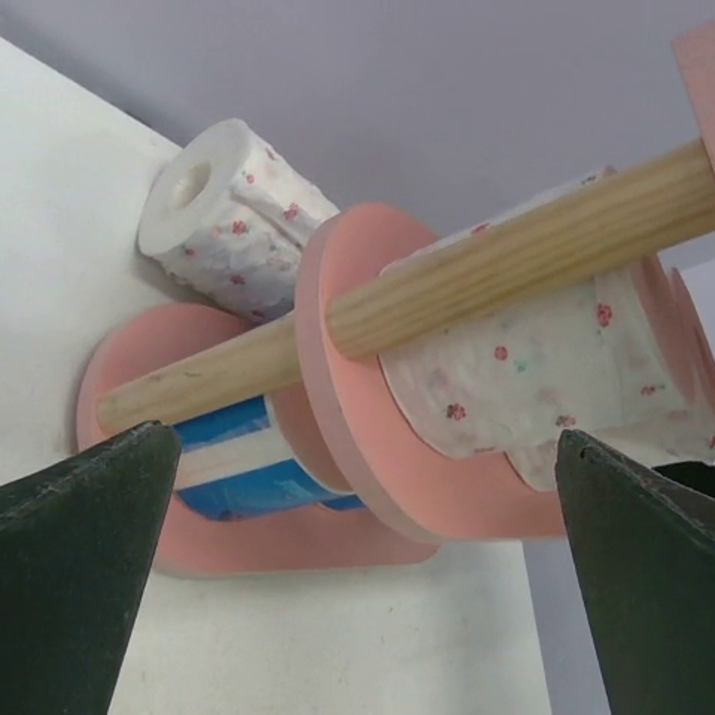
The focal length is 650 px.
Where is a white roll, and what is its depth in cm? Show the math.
Location: (237, 209)
Edge pixels: (188, 286), (288, 165)
Span in pixels = sqrt((288 - 188)**2 + (286 - 165)**2) = 157 px
True span ~ 10.8 cm
Distance = focal length * true span / span in pixels = 650 * 10.8 / 157 = 44.7 cm
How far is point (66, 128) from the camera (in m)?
0.430
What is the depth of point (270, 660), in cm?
44.2
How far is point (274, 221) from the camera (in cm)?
42.7
